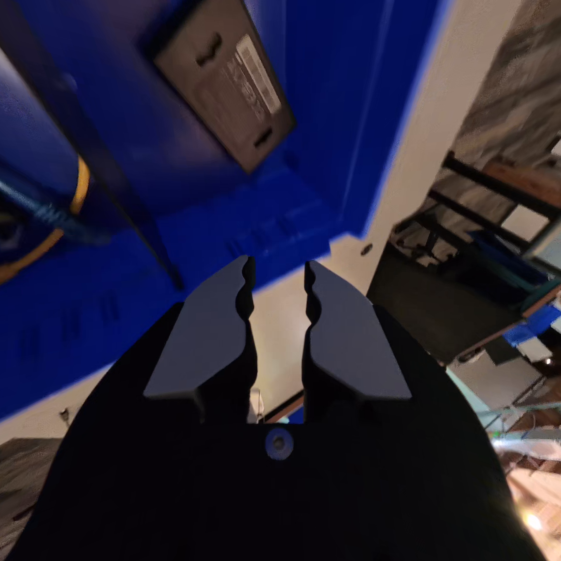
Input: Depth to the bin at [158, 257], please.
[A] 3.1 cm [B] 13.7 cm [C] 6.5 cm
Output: B
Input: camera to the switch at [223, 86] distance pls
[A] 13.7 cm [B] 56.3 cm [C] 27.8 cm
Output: A
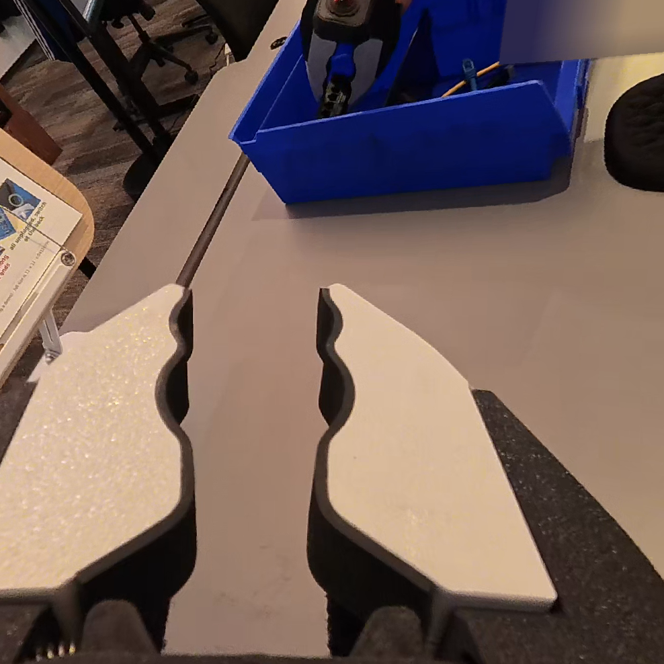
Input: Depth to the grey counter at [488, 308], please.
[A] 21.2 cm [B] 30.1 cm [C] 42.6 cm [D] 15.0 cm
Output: C
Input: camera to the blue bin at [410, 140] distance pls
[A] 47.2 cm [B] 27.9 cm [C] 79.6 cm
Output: A
